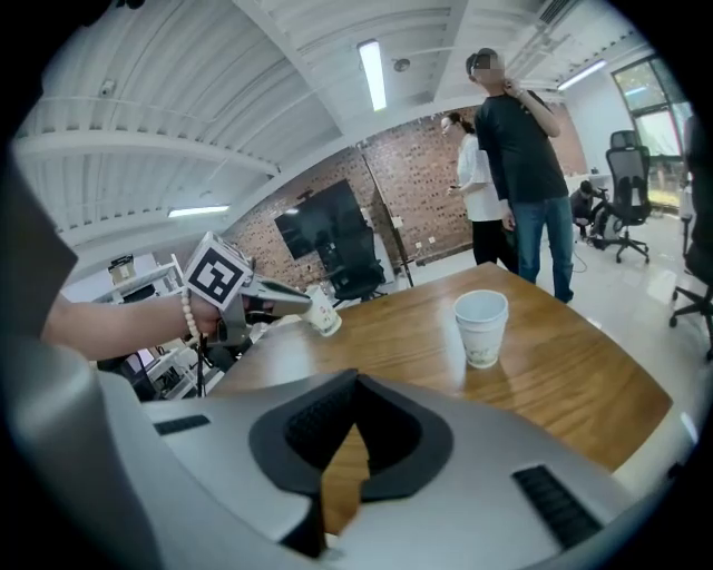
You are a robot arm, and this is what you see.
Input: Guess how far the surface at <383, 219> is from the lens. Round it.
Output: 9 feet
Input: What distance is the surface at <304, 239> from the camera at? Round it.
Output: 8 feet
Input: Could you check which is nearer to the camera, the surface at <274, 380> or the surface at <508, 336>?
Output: the surface at <508, 336>
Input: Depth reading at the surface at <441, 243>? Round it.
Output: 9 feet
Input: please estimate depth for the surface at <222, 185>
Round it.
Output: 8 feet
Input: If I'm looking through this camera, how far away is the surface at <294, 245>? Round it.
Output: 8 feet
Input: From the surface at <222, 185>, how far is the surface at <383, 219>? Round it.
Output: 10 feet
